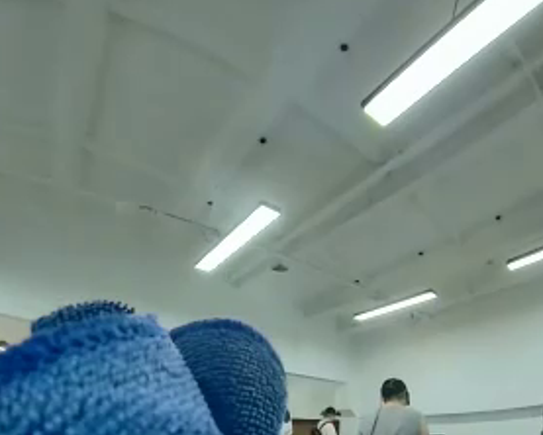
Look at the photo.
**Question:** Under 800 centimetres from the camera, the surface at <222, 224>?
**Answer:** yes

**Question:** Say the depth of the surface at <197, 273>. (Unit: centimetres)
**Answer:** 433.6 centimetres

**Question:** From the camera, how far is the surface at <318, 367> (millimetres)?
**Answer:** 4978 millimetres

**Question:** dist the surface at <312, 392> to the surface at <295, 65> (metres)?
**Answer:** 5.635 metres

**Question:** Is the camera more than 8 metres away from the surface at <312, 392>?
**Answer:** no

